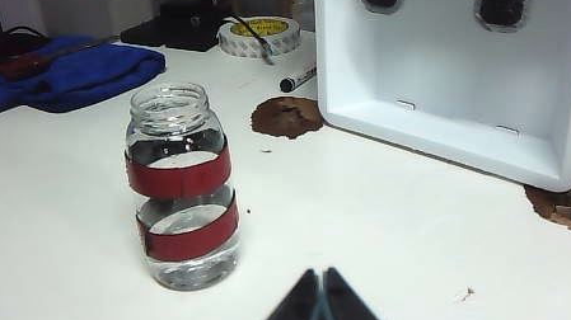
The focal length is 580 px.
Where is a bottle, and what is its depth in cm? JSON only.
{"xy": [179, 168], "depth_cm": 34.0}
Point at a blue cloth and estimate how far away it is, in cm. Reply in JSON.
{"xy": [87, 76], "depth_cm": 67.9}
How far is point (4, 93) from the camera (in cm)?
67.7
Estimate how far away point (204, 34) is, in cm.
86.4
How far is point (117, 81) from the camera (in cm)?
70.7
